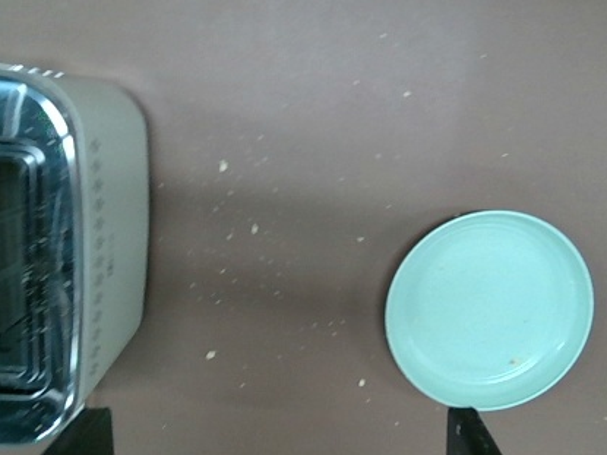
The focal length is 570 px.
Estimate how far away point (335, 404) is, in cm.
56.9
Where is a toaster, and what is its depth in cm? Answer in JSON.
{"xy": [31, 151], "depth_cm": 33.7}
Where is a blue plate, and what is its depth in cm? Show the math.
Location: (490, 297)
Edge pixels: (386, 310), (593, 310)
Size in the image = 593 - 386 = 207 px
True size ≈ 19.9 cm
Depth = focal length · true size / size in the image = 570 · 19.9 / 207 = 54.8 cm
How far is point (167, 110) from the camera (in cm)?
51.6
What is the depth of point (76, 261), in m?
0.355
